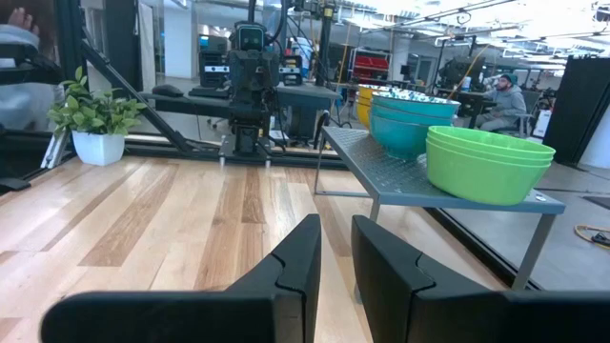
Which side would I find the plain green bowl located at (492, 182) on relative to my fingers, left or right?
a: right b: left
Answer:
a
With 40 cm more along my pointing direction, would I still be short of the plain green bowl located at (492, 182)?
a: Yes b: No
Answer:
b
